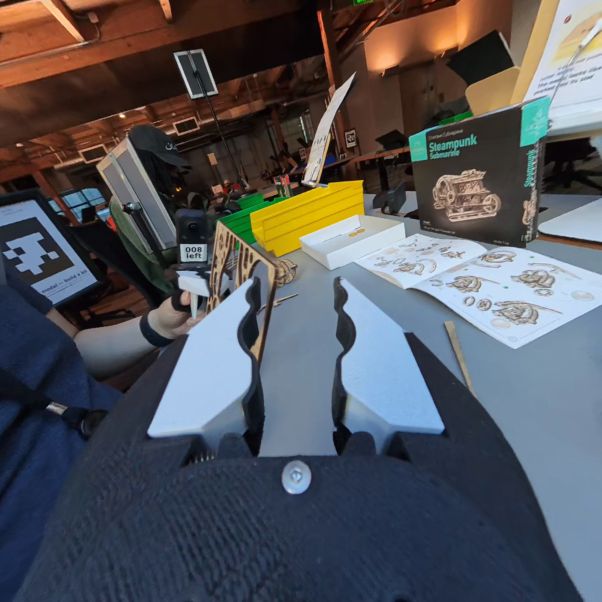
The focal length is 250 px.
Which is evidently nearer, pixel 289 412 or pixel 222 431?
pixel 222 431

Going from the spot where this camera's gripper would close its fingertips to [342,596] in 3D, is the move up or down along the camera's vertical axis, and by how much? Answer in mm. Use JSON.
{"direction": "down", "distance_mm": 57}

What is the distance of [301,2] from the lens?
399.8 cm

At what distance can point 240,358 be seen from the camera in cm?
8.2

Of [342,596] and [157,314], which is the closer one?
[342,596]

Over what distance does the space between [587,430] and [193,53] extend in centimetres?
298.5

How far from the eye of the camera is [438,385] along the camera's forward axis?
73 mm

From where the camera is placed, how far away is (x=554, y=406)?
17.5 centimetres

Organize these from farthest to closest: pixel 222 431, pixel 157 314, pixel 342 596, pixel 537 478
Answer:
pixel 157 314 → pixel 537 478 → pixel 222 431 → pixel 342 596

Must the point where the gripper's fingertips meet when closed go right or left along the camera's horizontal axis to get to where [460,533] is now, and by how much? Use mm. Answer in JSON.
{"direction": "right", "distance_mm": 29}

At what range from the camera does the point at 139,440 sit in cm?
6.0

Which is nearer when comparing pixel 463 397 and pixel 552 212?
pixel 463 397

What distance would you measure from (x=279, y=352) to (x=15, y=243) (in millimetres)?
823

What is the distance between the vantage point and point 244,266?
188 millimetres

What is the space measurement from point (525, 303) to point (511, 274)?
5.1cm

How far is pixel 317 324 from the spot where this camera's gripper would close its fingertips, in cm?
20.0

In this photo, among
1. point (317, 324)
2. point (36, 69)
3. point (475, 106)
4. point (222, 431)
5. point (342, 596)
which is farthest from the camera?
point (36, 69)

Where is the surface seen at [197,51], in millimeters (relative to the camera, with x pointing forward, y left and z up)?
(2030, 833, 2004)

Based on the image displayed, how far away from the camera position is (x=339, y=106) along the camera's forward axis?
1072 millimetres

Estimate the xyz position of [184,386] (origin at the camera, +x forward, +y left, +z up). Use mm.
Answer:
(73, 34, -25)

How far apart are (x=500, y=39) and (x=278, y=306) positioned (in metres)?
2.020

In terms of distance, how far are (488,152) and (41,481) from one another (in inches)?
23.49

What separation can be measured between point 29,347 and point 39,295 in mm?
154

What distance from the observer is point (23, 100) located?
3714 millimetres

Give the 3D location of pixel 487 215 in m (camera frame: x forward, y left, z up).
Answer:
(0.368, -0.272, 0.124)

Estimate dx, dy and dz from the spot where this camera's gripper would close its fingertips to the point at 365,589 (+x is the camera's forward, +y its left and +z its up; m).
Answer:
(-0.115, -0.011, -0.056)

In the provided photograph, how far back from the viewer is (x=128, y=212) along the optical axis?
2.626 ft
